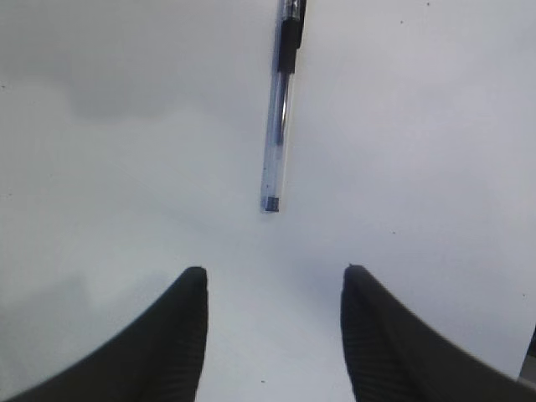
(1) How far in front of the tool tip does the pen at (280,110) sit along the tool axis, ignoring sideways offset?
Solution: 0.144 metres along the approach axis.
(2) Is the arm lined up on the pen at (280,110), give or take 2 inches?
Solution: yes
